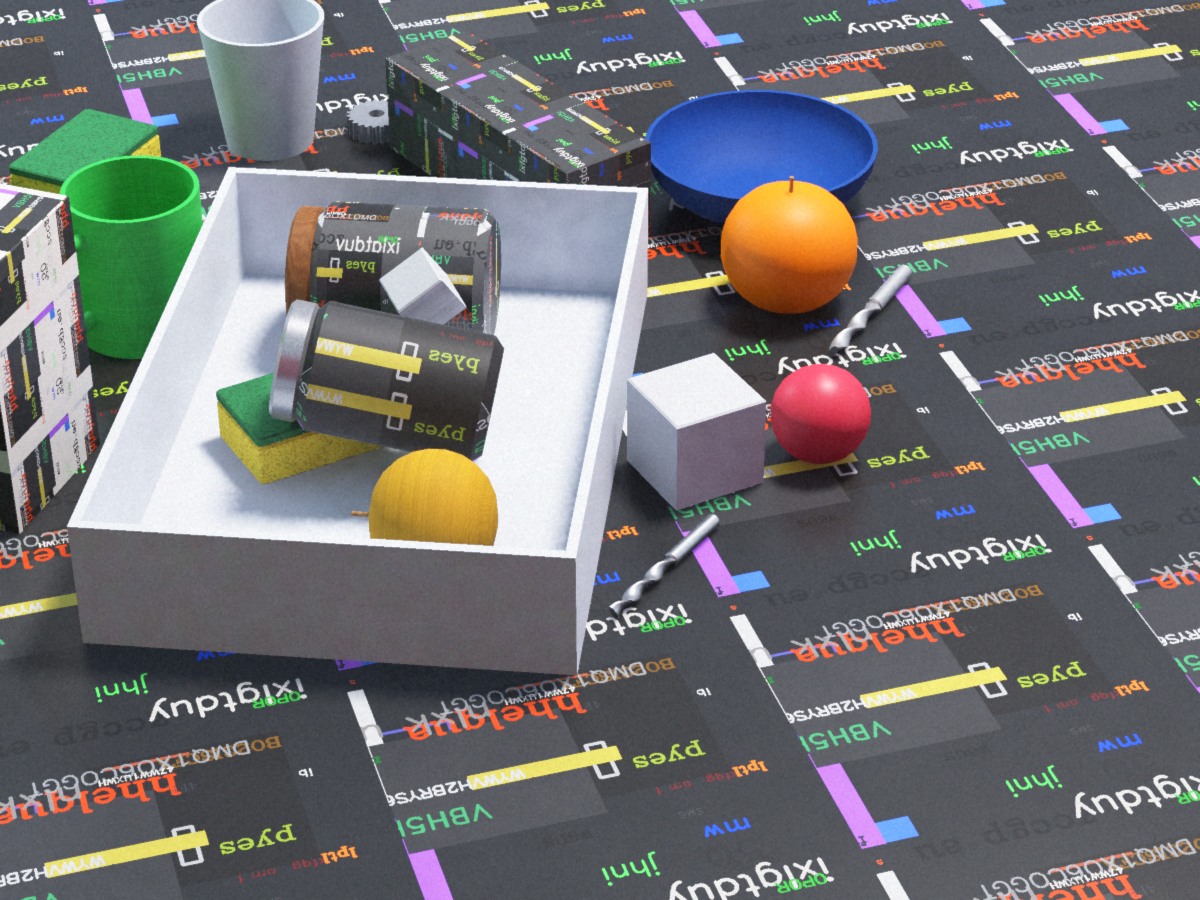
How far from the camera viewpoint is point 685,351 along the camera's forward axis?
1.717 meters

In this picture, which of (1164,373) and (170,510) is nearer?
(170,510)

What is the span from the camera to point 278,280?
5.846 ft

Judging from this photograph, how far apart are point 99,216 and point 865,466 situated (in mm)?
496

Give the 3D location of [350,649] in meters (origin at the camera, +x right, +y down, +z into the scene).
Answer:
(-0.129, 0.103, 1.467)

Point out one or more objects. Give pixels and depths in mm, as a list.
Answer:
- jar (385, 378): 1539 mm
- bowl (757, 148): 1906 mm

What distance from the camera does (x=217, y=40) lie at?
6.108 feet

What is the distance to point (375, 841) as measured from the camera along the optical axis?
1357 mm

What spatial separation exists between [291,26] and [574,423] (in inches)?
17.20

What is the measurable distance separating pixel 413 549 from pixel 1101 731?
357mm

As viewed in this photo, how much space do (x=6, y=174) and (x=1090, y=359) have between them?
0.731m

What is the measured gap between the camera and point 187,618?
1.468 m

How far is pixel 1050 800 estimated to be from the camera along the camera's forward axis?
138.0cm

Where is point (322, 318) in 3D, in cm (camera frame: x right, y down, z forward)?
(-15.1, -7.2, 154.9)

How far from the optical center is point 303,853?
1.351 metres

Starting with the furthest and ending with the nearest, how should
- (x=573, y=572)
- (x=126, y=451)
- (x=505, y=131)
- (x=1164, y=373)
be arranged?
(x=505, y=131) > (x=1164, y=373) > (x=126, y=451) > (x=573, y=572)

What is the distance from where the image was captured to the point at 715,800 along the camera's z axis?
1381mm

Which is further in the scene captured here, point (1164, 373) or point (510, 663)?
point (1164, 373)
